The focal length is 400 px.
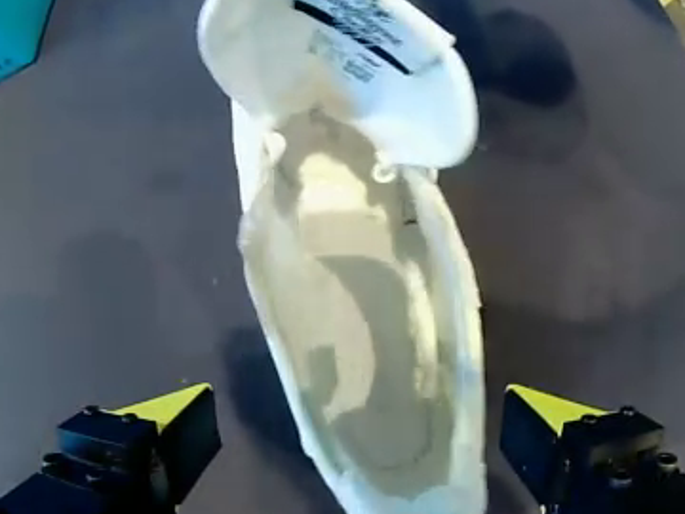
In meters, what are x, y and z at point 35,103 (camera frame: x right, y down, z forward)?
(-0.263, -0.125, 0.249)

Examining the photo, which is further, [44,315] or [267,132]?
[44,315]

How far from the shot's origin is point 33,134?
0.802 ft

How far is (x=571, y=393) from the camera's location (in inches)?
8.58

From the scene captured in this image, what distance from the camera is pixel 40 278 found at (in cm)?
22.9

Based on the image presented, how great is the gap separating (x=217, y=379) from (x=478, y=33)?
29.6cm

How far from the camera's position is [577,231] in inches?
9.16

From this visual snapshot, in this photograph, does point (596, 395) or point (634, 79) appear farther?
point (634, 79)

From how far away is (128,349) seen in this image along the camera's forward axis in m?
0.223

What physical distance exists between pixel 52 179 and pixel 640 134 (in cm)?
45.4

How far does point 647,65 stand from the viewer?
254 mm

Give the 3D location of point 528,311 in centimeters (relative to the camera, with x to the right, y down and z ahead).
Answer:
(11.3, 3.4, 22.6)

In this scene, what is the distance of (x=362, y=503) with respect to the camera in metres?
0.115

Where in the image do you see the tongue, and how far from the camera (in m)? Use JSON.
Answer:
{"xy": [337, 40], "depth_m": 0.092}

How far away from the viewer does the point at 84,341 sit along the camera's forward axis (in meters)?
0.223

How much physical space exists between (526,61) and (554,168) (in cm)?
8.7

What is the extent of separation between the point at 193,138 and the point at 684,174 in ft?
1.249

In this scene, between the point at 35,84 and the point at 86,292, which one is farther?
the point at 35,84
